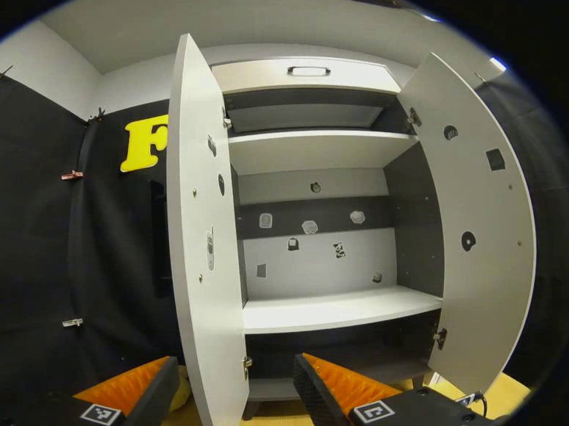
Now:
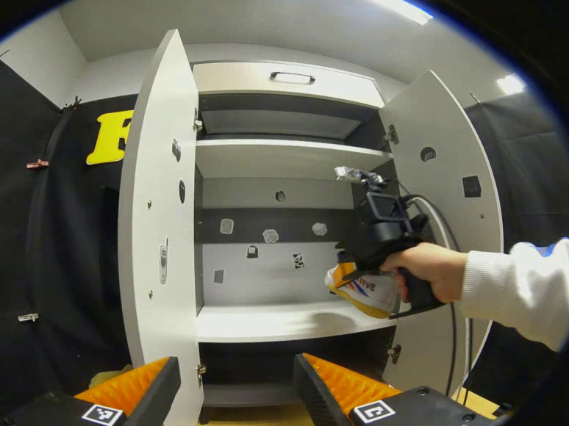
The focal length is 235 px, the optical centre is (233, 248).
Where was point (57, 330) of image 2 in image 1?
[102, 334]
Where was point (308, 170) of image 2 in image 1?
[339, 159]
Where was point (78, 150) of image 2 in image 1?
[111, 158]
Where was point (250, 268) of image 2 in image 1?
[292, 260]
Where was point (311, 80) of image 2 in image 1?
[327, 71]
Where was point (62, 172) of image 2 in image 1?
[97, 182]
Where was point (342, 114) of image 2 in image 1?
[364, 102]
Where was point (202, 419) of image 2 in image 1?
[246, 414]
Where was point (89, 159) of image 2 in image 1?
[123, 167]
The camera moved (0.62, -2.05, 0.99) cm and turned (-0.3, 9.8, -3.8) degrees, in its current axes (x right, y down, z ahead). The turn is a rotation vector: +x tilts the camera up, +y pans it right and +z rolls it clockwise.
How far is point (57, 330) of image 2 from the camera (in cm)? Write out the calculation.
In image 1: (102, 334)
Lens distortion: too large to triangulate
Estimated depth ≈ 73.3 cm
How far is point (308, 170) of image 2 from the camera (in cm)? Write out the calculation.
In image 1: (339, 159)
Lens distortion: too large to triangulate
Estimated depth ≈ 61.5 cm
